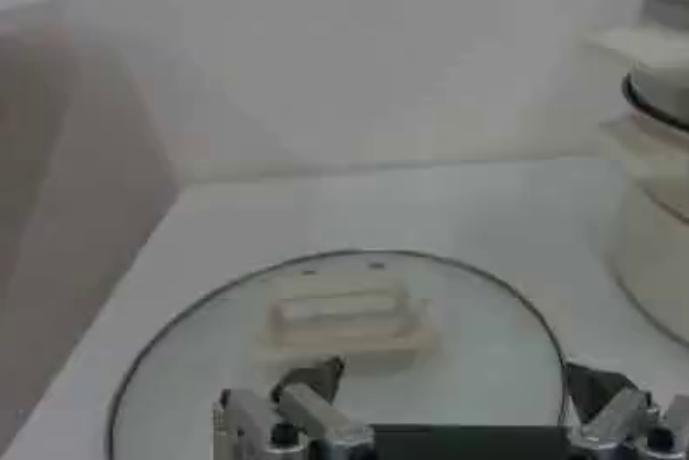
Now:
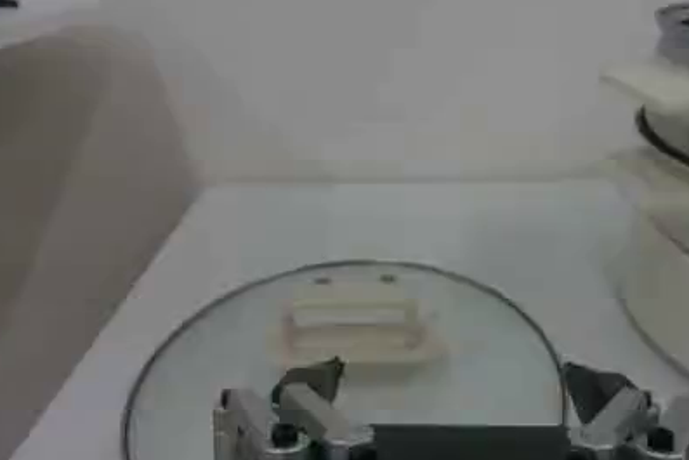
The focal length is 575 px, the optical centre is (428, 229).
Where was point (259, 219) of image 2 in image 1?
[242, 215]
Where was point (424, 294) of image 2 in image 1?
[414, 280]
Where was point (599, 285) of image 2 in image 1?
[593, 261]
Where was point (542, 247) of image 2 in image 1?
[532, 227]
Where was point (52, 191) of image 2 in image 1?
[28, 199]
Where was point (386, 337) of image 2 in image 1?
[376, 325]
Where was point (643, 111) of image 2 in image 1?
[629, 79]
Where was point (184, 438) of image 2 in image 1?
[172, 441]
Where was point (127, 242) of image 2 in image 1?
[109, 247]
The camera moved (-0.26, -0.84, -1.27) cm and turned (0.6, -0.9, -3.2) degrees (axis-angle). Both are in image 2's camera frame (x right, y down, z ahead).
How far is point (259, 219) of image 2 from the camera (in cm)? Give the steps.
Match in image 1: (242, 215)
Lens distortion: small
Corrected for the turn = (242, 215) rotated by (-0.6, 0.9, 3.2) degrees = (253, 211)
Disparity in y = 211 − 219 = -8 px, too small to triangulate
Estimated depth ≈ 60.8 cm
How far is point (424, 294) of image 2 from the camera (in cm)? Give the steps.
Match in image 1: (414, 280)
Lens distortion: small
Corrected for the turn = (414, 280) rotated by (-0.6, 0.9, 3.2) degrees = (420, 285)
Disparity in y = 285 − 294 = -9 px, too small to triangulate
Estimated depth ≈ 47.9 cm
